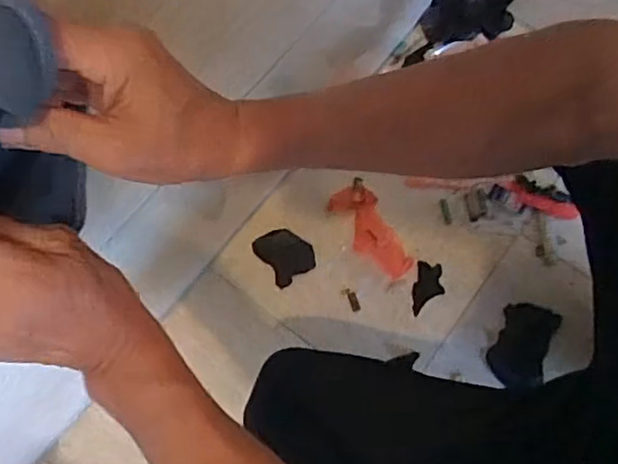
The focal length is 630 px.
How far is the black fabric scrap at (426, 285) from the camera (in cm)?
81.1
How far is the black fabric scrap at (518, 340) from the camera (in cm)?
77.6
